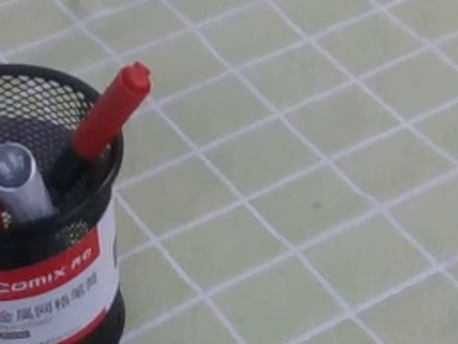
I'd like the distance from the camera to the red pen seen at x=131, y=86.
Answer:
35.5 cm.
